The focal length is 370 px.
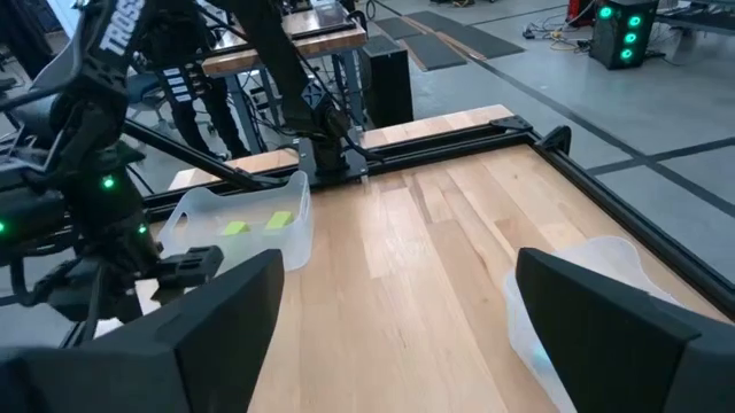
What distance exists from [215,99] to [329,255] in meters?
1.64

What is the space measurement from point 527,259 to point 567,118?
2.76 meters

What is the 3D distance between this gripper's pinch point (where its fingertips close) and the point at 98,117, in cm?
32.3

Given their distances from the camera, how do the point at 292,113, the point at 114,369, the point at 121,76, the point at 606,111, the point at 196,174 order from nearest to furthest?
the point at 114,369
the point at 121,76
the point at 292,113
the point at 196,174
the point at 606,111

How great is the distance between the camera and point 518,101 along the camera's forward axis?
277.9 cm

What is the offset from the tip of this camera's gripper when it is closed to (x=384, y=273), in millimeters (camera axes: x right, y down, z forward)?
(12, 72, 371)

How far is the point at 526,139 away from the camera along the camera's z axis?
0.68m

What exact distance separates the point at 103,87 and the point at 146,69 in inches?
67.30

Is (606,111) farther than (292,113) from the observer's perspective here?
Yes

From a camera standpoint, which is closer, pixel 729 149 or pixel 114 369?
pixel 114 369

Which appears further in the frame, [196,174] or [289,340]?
[196,174]

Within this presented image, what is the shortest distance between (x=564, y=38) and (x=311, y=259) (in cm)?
435.4

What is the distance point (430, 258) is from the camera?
0.49 m

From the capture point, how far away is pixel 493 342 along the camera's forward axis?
0.38 m

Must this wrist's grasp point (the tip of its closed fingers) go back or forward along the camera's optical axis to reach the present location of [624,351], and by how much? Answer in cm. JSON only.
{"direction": "back", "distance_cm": 4.0}

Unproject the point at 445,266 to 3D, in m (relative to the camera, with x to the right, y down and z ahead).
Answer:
(0.100, 0.080, 0.473)

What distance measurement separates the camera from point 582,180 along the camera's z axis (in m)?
0.55

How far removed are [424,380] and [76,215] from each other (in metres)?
0.35

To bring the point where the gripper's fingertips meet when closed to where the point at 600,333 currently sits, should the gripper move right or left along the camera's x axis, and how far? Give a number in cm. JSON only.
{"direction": "right", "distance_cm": 3.7}

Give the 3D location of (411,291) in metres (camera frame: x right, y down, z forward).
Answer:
(0.055, 0.107, 0.449)

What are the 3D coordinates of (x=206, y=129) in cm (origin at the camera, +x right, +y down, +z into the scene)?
(-109.3, -51.1, 252.6)

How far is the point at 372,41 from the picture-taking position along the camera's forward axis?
270.7 centimetres

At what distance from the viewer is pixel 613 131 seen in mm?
2258

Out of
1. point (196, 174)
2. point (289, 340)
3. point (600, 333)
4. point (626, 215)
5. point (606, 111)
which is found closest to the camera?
point (600, 333)

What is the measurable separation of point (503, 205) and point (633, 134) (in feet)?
7.18

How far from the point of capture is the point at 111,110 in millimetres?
319

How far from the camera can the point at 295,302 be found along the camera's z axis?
1.521 ft
